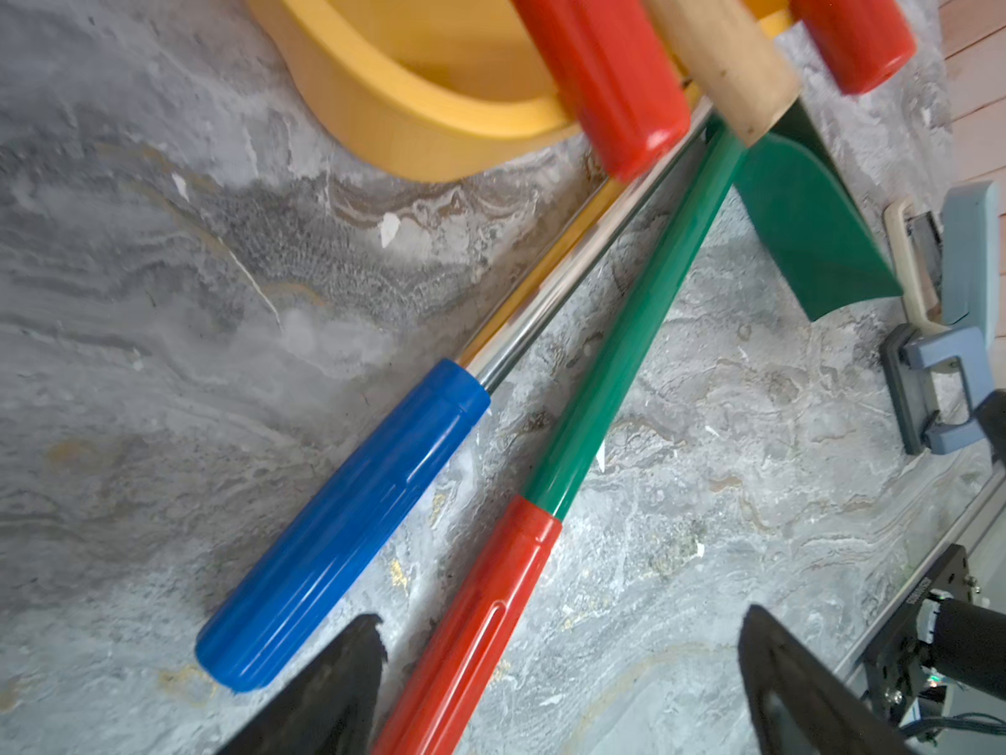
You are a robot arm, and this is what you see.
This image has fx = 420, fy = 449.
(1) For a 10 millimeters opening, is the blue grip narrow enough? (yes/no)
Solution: no
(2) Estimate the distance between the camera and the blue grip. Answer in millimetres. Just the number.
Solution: 127
